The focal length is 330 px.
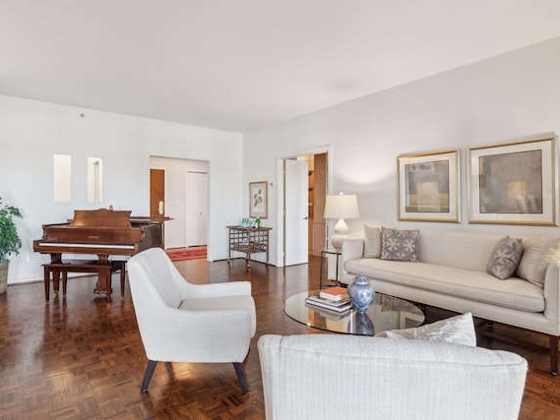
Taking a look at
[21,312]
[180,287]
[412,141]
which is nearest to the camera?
[180,287]

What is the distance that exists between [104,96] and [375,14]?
12.5ft

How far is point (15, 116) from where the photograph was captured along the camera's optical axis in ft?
15.1

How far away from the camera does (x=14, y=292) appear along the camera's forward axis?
13.7ft

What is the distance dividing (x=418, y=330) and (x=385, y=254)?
268cm

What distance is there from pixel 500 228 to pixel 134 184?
5.35 metres

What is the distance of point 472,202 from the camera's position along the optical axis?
3.68 m

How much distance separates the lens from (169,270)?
2.51m

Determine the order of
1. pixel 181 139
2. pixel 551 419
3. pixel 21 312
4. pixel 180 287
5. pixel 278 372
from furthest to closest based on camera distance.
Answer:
pixel 181 139, pixel 21 312, pixel 180 287, pixel 551 419, pixel 278 372

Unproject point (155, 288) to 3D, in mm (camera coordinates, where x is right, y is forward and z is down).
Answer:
(-775, 2006, 491)

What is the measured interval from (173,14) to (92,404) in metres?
2.85

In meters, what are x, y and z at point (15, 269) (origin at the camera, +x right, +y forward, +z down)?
(-3.91, 4.65, 0.87)

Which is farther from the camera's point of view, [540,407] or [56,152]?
[56,152]

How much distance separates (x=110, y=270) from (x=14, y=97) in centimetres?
308

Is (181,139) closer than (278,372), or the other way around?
(278,372)

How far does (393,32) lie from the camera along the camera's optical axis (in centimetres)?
296

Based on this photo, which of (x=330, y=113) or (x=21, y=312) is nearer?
(x=21, y=312)

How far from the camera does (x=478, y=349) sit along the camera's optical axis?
2.71 ft

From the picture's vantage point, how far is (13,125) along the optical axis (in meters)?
4.58

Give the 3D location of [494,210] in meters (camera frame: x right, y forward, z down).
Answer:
(2.24, 3.53, 0.01)

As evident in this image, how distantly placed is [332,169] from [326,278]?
1727 millimetres

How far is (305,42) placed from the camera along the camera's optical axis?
3111 mm

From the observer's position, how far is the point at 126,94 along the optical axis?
14.8 feet
